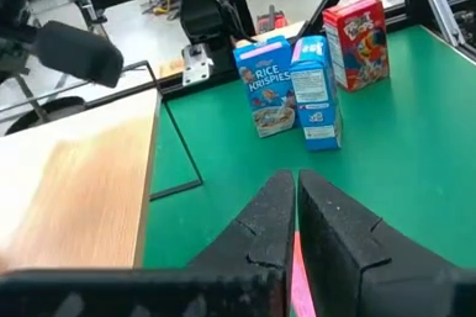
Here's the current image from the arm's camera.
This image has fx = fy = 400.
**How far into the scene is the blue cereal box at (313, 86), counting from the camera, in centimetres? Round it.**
45 cm

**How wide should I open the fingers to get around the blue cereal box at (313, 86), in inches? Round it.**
2 in

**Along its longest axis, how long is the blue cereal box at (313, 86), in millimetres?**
139 mm

